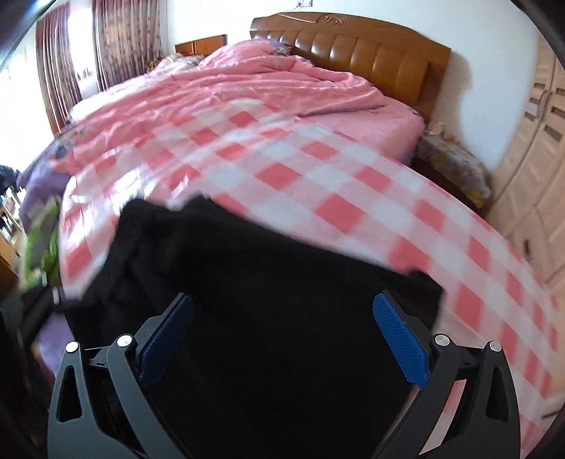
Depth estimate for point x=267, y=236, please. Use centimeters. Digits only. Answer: 18.3
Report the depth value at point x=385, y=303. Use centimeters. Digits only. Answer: 9.7
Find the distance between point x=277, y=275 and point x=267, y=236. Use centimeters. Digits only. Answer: 3.7
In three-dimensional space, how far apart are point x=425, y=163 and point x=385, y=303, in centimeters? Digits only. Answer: 133.4
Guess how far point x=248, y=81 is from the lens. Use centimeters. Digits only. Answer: 82.2
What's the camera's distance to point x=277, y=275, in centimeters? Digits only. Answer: 16.4
